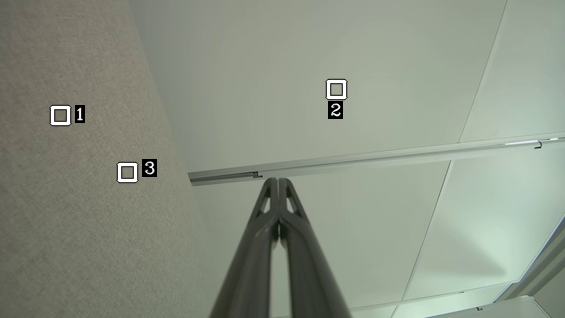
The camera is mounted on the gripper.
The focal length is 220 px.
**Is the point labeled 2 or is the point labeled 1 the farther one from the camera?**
The point labeled 2

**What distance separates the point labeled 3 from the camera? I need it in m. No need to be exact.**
0.23 m

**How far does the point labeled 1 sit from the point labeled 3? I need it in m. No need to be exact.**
0.09 m

